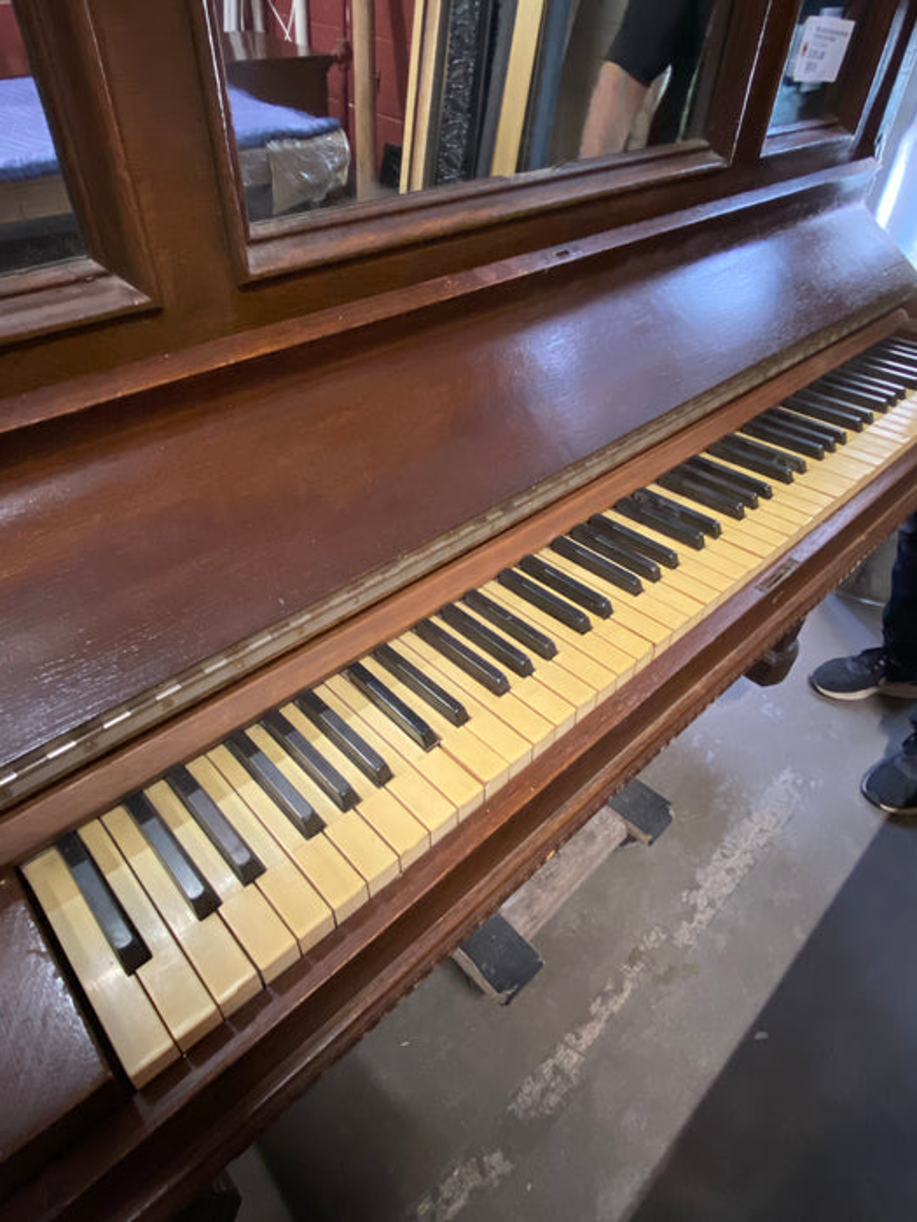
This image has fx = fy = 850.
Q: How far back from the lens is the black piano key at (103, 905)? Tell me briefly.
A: The camera is separated from the black piano key at (103, 905) by 444mm.
